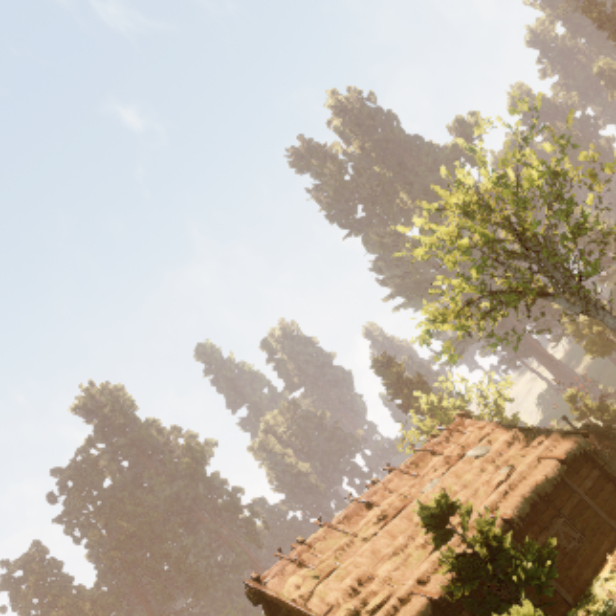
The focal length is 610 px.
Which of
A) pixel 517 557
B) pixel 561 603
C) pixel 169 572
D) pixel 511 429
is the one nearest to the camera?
pixel 517 557

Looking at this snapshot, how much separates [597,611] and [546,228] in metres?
18.2

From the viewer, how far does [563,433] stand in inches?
932

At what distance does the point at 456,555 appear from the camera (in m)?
16.1

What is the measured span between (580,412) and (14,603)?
65.0 meters

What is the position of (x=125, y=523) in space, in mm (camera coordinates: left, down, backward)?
(19913, 24629, -72551)

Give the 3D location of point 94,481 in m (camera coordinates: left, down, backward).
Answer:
(25.34, 21.59, -79.62)

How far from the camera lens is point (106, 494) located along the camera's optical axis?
78935 millimetres

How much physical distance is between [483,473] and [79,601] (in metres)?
61.7

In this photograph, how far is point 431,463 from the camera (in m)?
24.8

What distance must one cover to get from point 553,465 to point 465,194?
13.3m

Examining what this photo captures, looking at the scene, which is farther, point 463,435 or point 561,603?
point 463,435

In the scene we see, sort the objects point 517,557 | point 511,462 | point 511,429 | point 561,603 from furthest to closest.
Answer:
1. point 511,429
2. point 511,462
3. point 561,603
4. point 517,557

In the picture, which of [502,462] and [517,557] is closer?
[517,557]

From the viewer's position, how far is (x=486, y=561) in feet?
53.5

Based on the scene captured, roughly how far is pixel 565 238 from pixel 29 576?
7019 cm

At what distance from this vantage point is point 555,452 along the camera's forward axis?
22.5 meters

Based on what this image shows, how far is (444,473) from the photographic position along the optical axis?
23.8 metres

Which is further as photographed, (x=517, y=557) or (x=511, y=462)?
(x=511, y=462)

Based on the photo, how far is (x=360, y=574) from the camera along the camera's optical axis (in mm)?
19255

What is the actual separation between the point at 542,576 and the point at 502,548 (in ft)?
4.23

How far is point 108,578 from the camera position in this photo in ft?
249

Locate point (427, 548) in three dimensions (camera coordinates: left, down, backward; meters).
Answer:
(-4.09, 8.02, -19.68)
